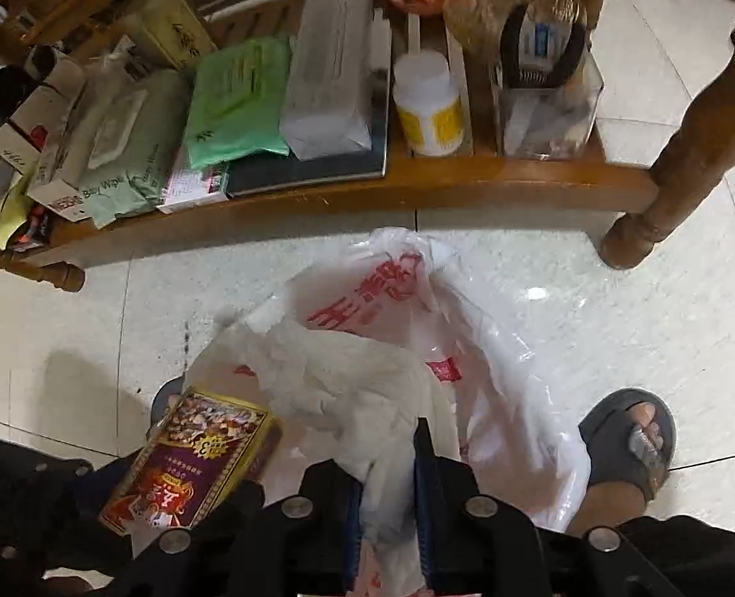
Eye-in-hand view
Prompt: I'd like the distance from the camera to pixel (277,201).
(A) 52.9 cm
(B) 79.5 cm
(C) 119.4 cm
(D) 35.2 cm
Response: D

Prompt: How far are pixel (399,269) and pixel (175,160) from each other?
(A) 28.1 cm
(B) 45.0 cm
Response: A

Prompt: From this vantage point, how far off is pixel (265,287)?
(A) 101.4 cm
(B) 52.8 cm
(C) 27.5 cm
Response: B

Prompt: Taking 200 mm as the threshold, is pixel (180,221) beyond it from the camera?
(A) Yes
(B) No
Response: A

